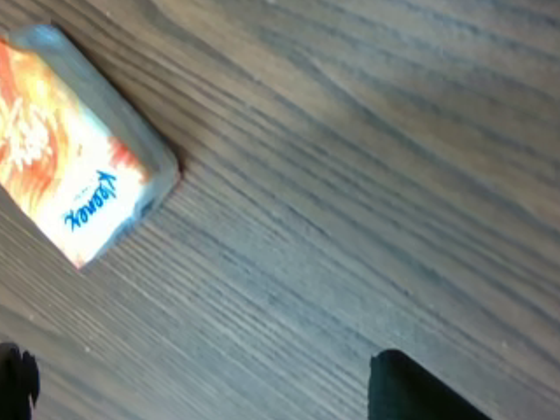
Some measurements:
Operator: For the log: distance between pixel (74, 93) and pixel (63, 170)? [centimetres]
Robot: approximately 2.7 centimetres
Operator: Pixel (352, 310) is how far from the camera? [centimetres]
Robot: approximately 19.2 centimetres
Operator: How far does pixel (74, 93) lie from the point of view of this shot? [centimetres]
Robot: approximately 17.4 centimetres
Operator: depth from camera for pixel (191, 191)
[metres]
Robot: approximately 0.199 metres
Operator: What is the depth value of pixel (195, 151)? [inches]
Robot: approximately 7.6 inches
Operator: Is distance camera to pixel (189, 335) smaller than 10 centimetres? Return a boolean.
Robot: false
